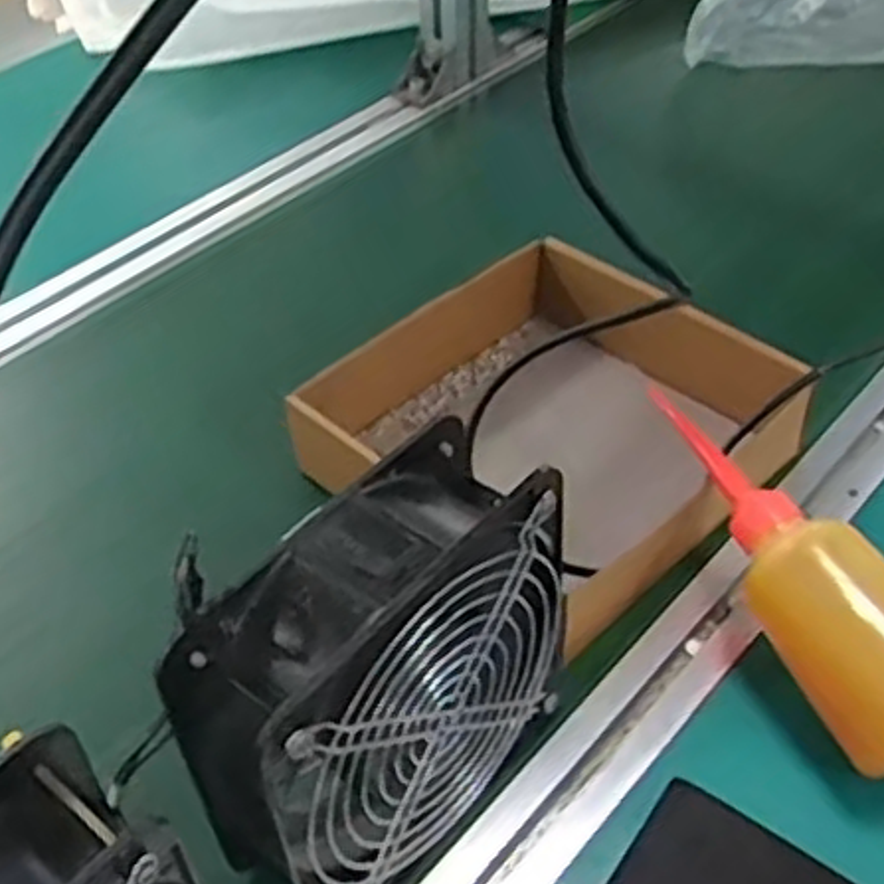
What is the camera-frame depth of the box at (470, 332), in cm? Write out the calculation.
Opposite edges: (285, 398), (805, 421)
Physical size across the line of sight ≈ 26.9 cm
Size in pixels = √((805 − 285)² + (421 − 398)²) = 521 px
Focal length ≈ 1120 px
Distance from the camera = focal length × physical size ÷ size in pixels = 1120 × 26.9 ÷ 521 = 57.8 cm
